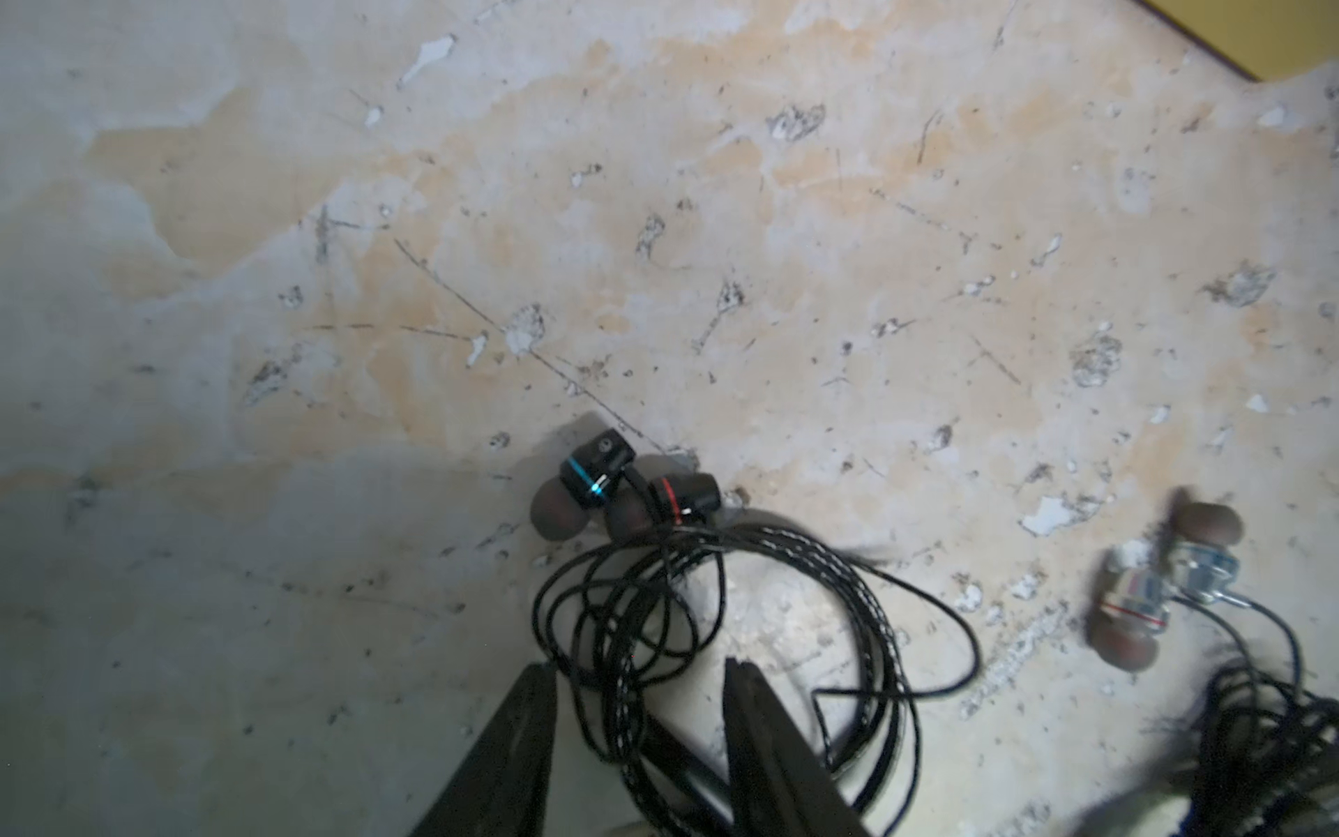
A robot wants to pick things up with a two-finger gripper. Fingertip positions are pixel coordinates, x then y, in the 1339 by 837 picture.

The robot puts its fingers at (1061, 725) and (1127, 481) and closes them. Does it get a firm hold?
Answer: No

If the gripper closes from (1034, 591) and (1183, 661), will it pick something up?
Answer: Yes

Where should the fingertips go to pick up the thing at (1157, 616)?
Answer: [[1083, 734], [1156, 497]]

